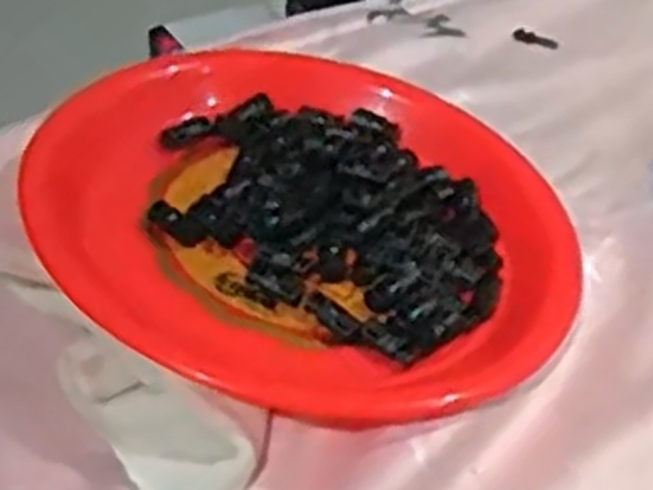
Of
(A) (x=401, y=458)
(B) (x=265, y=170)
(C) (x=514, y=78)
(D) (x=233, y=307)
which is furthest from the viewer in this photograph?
(C) (x=514, y=78)

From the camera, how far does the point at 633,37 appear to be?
0.71 meters

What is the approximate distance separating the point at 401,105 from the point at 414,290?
0.13 metres

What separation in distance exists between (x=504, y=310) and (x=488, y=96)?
0.18 metres

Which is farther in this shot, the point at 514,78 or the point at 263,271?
the point at 514,78

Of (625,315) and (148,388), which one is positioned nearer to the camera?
(148,388)

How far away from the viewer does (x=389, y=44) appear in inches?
26.30

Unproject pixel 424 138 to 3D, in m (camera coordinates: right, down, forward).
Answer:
(0.053, -0.057, 0.591)

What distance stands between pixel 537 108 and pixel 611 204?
0.09 meters

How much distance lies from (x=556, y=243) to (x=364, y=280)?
9.4cm

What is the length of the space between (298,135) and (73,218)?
13.7 centimetres

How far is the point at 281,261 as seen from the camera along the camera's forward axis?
499mm

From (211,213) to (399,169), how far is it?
0.11 m

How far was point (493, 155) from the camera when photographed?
575mm

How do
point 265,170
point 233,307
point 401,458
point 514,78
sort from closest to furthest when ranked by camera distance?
point 401,458, point 233,307, point 265,170, point 514,78

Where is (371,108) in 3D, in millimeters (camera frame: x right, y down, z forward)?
(24, -74, 596)

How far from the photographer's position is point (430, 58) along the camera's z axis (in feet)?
2.16

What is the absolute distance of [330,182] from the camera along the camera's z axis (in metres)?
0.54

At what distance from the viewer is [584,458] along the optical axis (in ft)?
1.51

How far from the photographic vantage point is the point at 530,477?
451 mm

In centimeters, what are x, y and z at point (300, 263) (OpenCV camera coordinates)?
(-1.2, 0.8, 50.1)

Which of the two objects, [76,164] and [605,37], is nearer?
[76,164]

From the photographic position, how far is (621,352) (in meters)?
0.51
